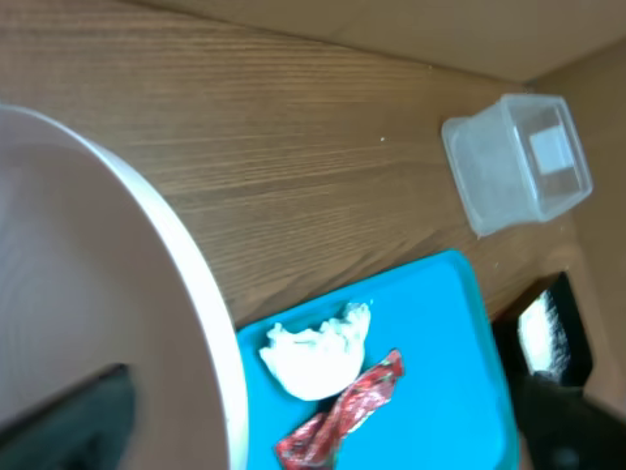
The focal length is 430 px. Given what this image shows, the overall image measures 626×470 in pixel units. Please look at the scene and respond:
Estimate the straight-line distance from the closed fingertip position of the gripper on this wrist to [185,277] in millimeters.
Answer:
45

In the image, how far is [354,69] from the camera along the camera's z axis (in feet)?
1.738

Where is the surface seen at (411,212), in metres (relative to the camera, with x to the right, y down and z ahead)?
(0.127, -0.030, 0.543)

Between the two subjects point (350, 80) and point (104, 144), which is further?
point (350, 80)

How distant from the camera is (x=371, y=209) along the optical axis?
19.37 inches

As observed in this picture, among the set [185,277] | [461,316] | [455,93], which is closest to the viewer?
[185,277]

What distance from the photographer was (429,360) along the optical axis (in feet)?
1.633

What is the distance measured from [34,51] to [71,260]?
8.89 inches

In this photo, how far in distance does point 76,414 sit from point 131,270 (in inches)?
2.49

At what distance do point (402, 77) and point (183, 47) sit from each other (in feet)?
1.117

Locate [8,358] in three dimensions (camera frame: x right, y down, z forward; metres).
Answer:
(-0.119, 0.048, 0.168)

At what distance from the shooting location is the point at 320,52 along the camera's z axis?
19.36 inches

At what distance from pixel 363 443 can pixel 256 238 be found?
0.723 ft

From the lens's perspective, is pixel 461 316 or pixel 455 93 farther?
pixel 455 93

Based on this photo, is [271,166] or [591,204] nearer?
[271,166]

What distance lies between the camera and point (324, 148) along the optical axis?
462 mm

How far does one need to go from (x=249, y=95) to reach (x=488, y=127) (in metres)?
0.354

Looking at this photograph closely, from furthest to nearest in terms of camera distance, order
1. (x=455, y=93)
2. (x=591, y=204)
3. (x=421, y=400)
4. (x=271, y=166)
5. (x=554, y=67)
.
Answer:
(x=591, y=204)
(x=554, y=67)
(x=455, y=93)
(x=421, y=400)
(x=271, y=166)

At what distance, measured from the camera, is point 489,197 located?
0.610 m

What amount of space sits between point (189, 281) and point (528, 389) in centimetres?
8.3

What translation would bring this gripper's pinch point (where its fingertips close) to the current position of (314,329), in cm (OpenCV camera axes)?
(-0.1, 5.3, 29.4)

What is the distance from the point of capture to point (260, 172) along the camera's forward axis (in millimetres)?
397

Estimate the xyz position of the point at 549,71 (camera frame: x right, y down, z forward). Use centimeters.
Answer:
(53.4, -37.0, 92.9)

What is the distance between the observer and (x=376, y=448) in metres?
0.410

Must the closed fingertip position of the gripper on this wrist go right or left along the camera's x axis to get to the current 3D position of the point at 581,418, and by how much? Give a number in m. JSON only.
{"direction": "right", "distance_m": 0.042}

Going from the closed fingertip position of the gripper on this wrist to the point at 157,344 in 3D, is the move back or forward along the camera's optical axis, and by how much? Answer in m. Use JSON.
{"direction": "forward", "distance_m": 0.037}

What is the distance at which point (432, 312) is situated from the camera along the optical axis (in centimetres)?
52.1
